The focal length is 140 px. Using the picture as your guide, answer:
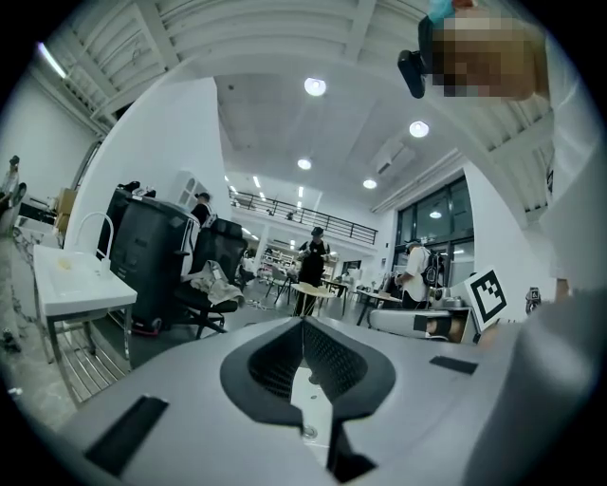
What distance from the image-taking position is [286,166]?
630.5 cm

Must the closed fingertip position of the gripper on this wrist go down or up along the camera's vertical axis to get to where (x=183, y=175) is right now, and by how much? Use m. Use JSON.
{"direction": "up", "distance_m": 1.313}

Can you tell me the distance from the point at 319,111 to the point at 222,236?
5083 millimetres

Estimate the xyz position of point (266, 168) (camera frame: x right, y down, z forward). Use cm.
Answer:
(-192.7, -383.9, 663.3)

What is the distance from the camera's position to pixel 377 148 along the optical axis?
170.86 inches

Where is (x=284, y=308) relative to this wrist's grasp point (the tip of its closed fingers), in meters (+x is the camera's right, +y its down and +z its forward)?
(-0.431, 1.266, 2.618)

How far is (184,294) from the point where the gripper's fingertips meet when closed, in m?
1.259

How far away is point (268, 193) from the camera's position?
771.2cm

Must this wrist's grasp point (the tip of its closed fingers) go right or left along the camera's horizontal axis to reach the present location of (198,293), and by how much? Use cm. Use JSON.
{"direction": "left", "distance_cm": 90.2}

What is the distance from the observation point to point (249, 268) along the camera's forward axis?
4.240m

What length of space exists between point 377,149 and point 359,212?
10.388ft

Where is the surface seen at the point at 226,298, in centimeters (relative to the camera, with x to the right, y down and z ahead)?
(-64.4, 44.7, 104.1)

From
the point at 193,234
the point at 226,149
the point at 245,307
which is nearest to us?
the point at 193,234

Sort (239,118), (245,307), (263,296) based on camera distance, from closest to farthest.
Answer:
(245,307) < (263,296) < (239,118)

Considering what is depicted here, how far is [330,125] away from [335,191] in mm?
3216

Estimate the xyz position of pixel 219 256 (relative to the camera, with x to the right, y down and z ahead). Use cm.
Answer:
(-90.2, 13.6, 137.5)

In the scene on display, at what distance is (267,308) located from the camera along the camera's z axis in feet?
8.329

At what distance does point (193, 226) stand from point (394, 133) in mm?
5790

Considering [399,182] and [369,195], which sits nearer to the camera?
[399,182]

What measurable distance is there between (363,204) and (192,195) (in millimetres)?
7208

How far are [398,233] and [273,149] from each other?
6.703 m

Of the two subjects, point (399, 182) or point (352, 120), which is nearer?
point (352, 120)

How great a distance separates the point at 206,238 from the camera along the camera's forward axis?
4.407ft

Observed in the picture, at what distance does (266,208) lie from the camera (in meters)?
6.983

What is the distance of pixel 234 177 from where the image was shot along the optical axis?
7.101 m

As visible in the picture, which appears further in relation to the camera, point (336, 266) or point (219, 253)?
point (336, 266)

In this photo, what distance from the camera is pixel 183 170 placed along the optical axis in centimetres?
197.6
